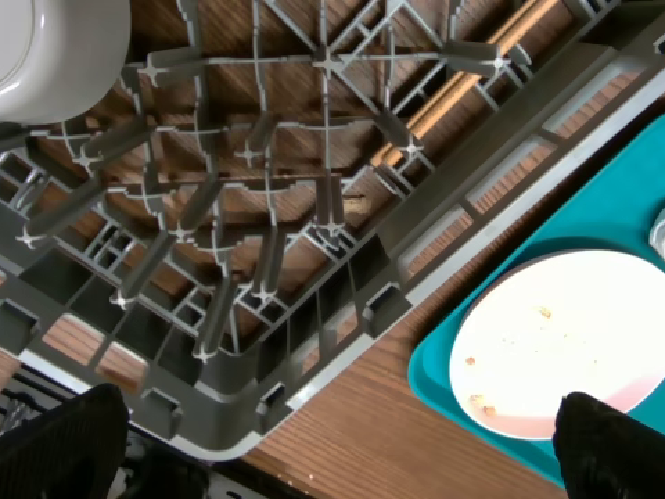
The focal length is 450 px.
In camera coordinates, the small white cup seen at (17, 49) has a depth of 17.9 centimeters.
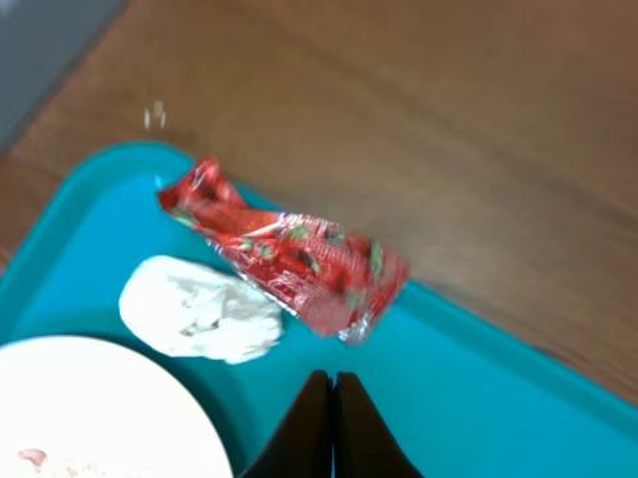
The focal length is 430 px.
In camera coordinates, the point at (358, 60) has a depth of 26.8 centimeters.
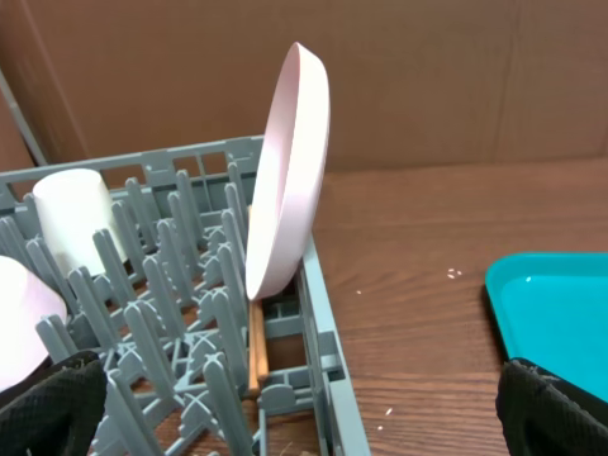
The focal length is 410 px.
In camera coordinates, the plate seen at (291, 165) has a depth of 21.9 centimeters.
